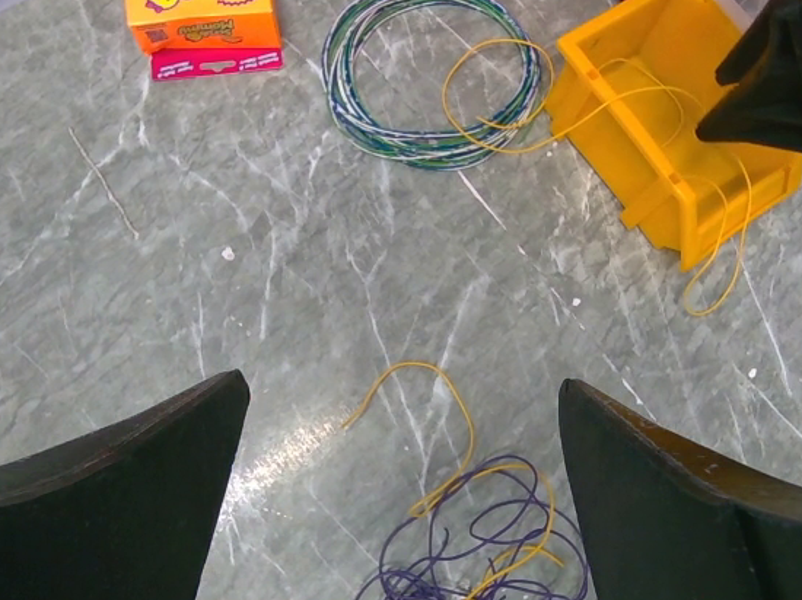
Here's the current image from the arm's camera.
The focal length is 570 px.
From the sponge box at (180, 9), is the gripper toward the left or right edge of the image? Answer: Right
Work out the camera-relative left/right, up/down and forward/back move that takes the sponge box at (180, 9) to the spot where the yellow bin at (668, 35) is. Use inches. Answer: Right by 14.4 inches; down by 0.2 inches; forward by 1.1 inches
